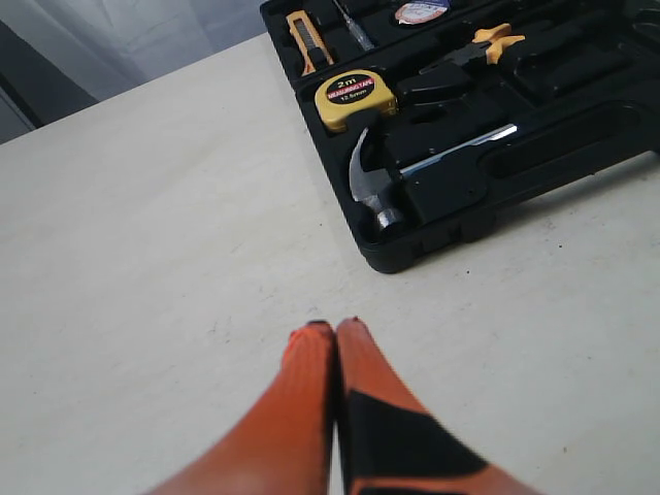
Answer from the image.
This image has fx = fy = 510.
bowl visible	false
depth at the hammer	32.9 cm
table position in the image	(x=155, y=259)
